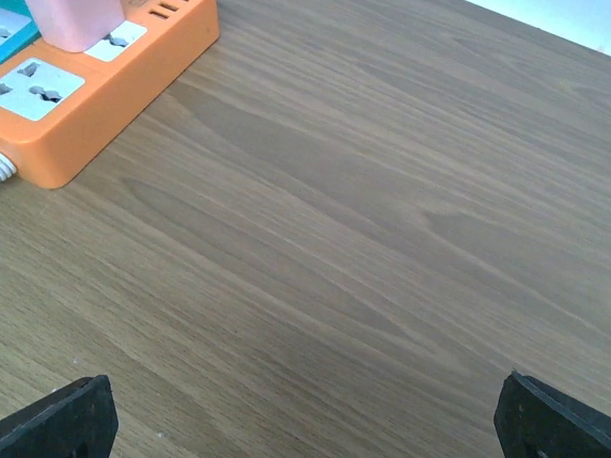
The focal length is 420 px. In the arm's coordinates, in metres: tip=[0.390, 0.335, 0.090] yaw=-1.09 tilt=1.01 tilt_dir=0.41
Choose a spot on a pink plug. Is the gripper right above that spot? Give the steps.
Pink plug: pixel (72, 26)
Going straight down, the gripper lands at: (286, 446)
Gap right in the image ≈ -0.110 m
Gap up in the image ≈ 0.179 m
Image right, in the arm's axes = (cos(yaw), sin(yaw)) = (cos(-1.09), sin(-1.09)) = (0.462, -0.887)
Image up, in the arm's axes = (-sin(yaw), cos(yaw)) = (0.887, 0.462)
Move = gap right × image right + gap up × image up = -0.110 × (0.462, -0.887) + 0.179 × (0.887, 0.462) = (0.108, 0.180) m
New position = tip + move = (0.390, 0.335) + (0.108, 0.180) = (0.498, 0.515) m
Length of the move = √(0.108² + 0.180²) = 0.210 m
Lined up (within 0.02 m)? 0.210 ≥ 0.02, so no
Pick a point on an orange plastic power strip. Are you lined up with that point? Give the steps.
Orange plastic power strip: pixel (50, 141)
Going straight down, the gripper lands at: (286, 446)
Gap right in the image ≈ -0.110 m
Gap up in the image ≈ 0.122 m
Image right, in the arm's axes = (cos(yaw), sin(yaw)) = (cos(-1.09), sin(-1.09)) = (0.462, -0.887)
Image up, in the arm's axes = (-sin(yaw), cos(yaw)) = (0.887, 0.462)
Move = gap right × image right + gap up × image up = -0.110 × (0.462, -0.887) + 0.122 × (0.887, 0.462) = (0.057, 0.154) m
New position = tip + move = (0.390, 0.335) + (0.057, 0.154) = (0.447, 0.489) m
Length of the move = √(0.057² + 0.154²) = 0.164 m
Lined up (within 0.02 m)? 0.164 ≥ 0.02, so no
